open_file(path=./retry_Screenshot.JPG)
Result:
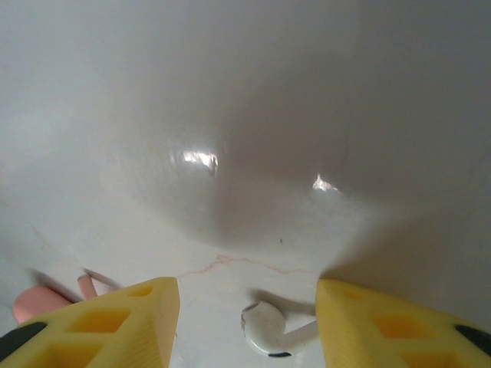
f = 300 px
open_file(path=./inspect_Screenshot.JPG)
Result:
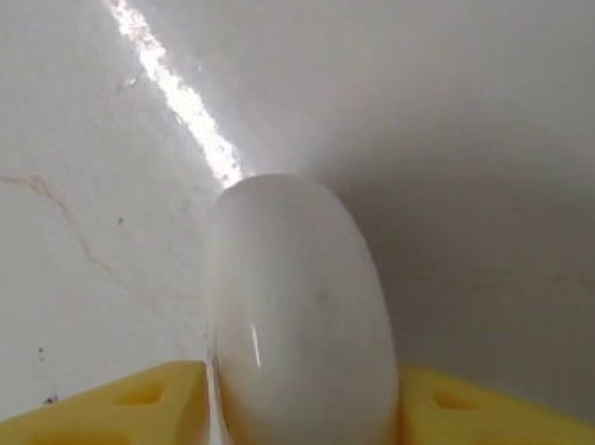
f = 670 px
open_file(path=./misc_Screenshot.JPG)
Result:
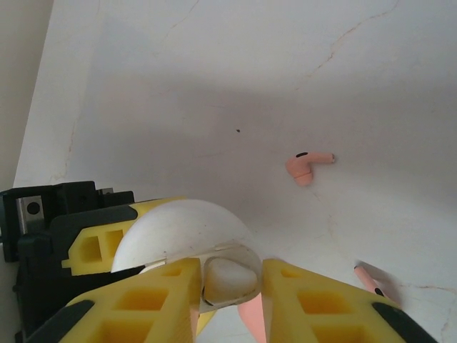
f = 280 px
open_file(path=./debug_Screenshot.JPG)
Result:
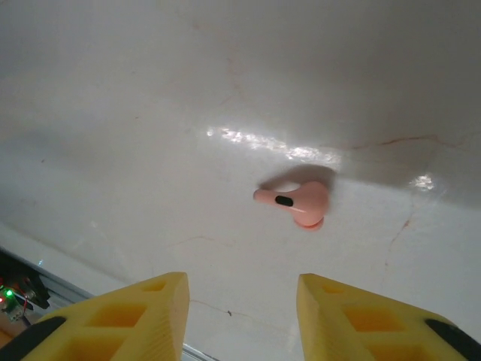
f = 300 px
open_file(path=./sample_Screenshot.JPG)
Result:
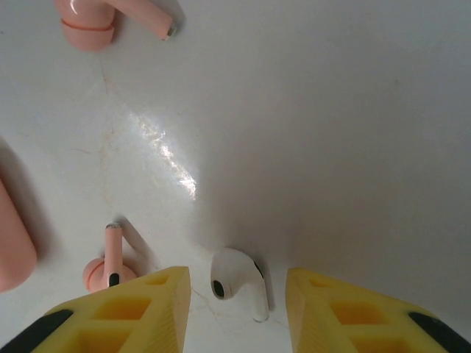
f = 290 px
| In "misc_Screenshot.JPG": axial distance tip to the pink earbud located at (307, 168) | 102 millimeters. |
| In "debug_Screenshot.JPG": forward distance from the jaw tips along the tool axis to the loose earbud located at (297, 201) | 25 millimeters. |
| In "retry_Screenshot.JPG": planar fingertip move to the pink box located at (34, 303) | Left 123 millimeters; down 67 millimeters. |
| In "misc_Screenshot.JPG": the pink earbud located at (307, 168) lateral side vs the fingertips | Right. |
